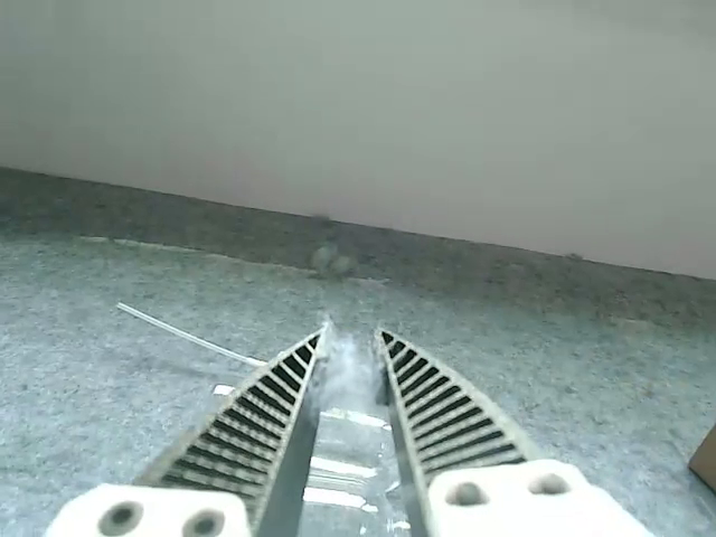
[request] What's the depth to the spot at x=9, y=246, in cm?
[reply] 36.8
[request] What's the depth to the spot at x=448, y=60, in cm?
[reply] 40.1
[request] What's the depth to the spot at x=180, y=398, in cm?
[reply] 27.4
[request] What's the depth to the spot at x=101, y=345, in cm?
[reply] 29.9
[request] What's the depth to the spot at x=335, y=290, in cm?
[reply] 38.3
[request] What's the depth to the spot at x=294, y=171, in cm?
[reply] 45.7
